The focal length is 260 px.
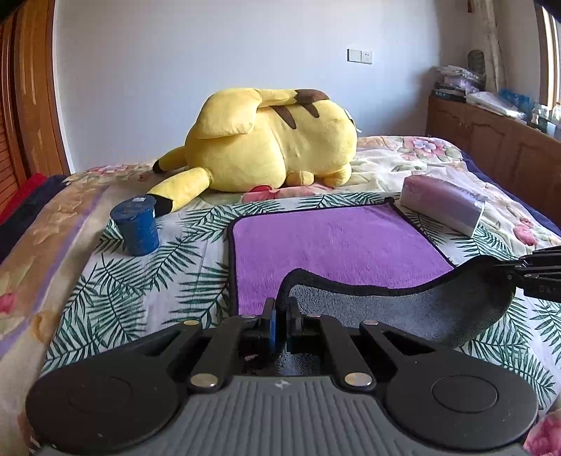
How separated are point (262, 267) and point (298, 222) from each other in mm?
111

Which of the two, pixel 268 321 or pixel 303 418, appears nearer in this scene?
pixel 303 418

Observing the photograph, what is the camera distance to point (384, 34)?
116.2 centimetres

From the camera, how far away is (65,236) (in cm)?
35.5

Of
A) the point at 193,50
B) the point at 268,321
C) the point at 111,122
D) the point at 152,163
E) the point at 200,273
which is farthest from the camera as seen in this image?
the point at 111,122

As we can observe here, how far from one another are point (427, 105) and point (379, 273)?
5.964 ft

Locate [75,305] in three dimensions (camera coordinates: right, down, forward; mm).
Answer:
(-250, 75, 233)

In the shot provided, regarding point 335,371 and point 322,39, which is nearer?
point 335,371

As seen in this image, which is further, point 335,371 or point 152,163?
point 152,163

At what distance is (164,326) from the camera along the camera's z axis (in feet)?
0.753

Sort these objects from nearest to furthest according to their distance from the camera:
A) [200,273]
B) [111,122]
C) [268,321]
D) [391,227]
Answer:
[268,321] < [200,273] < [391,227] < [111,122]

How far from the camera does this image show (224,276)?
0.965ft

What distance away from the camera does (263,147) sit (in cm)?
48.9

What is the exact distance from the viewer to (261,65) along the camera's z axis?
121.7 centimetres

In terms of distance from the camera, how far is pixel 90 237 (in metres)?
0.374

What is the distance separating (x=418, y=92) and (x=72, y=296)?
201.1 cm

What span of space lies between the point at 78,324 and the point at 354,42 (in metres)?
1.759

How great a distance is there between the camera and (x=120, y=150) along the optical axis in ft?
4.293

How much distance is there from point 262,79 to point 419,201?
125.7 centimetres

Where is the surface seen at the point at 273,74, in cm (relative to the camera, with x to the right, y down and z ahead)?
(-5.6, -95.3, 126.1)

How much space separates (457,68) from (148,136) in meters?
1.983

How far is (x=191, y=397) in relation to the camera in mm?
52

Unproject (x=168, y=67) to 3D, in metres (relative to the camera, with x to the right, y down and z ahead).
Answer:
(-0.643, -0.978, 1.108)
